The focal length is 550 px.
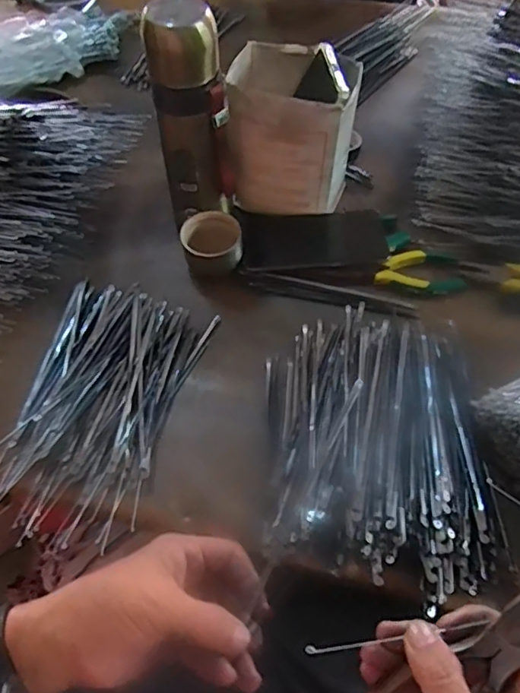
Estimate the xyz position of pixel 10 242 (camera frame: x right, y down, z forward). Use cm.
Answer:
(-25.5, -10.7, 56.1)

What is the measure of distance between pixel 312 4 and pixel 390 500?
81.1 cm

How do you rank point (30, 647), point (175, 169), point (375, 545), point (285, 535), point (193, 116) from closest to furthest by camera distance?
point (30, 647) → point (375, 545) → point (285, 535) → point (193, 116) → point (175, 169)

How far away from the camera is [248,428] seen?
1.672ft

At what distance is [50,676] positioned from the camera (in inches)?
11.73

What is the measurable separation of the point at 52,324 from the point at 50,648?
354 mm

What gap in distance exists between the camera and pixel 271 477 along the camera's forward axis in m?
0.478

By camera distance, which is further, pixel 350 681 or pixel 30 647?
pixel 350 681

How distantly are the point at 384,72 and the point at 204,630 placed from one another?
772mm

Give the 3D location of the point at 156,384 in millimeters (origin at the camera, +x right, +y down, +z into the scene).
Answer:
(-99, 36, 527)

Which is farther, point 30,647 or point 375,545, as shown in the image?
point 375,545

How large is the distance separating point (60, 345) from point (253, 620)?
1.123 ft

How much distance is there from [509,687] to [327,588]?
0.586 feet

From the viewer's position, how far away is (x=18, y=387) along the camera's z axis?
1.753 feet

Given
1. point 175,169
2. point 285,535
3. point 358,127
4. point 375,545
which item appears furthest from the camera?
point 358,127

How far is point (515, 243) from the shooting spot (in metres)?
0.604

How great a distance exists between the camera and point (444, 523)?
1.336 feet

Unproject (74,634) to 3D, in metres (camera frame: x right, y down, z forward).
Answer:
(-0.100, 0.155, 0.297)

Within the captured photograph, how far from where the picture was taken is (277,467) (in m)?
0.481

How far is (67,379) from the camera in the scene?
0.513 metres

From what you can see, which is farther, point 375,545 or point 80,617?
point 375,545

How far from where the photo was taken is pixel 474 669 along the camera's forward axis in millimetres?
282

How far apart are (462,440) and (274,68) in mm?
427
